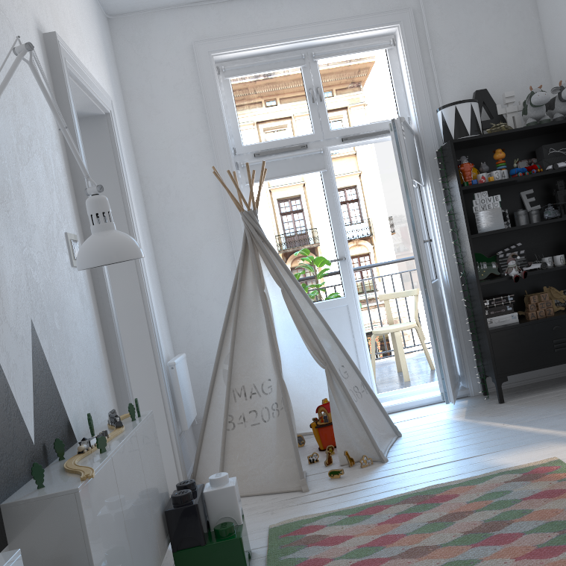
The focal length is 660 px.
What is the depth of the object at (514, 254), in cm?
442.1
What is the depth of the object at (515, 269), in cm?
414.8
